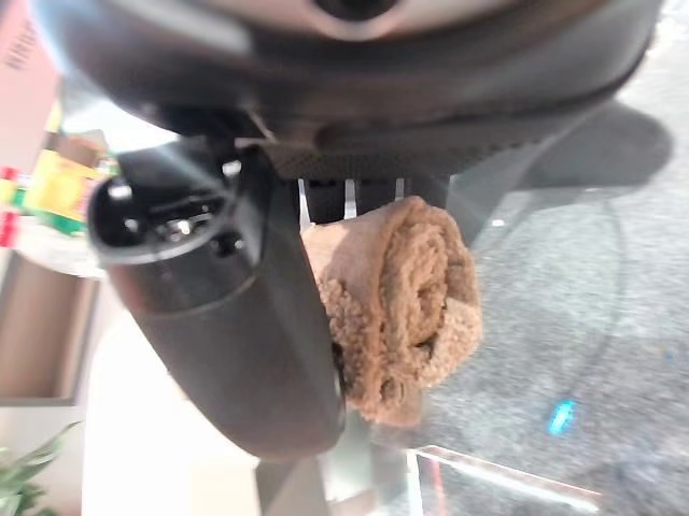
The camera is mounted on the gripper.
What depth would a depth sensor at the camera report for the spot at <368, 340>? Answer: In this image, the depth of the spot at <368, 340> is roughly 8.3 centimeters.
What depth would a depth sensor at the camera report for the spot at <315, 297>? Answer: In this image, the depth of the spot at <315, 297> is roughly 7.6 centimeters.
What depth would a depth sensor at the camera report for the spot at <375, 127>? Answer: In this image, the depth of the spot at <375, 127> is roughly 5.5 centimeters.
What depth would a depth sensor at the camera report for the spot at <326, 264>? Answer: In this image, the depth of the spot at <326, 264> is roughly 10.0 centimeters.
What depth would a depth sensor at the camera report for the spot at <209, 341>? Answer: In this image, the depth of the spot at <209, 341> is roughly 6.4 centimeters.
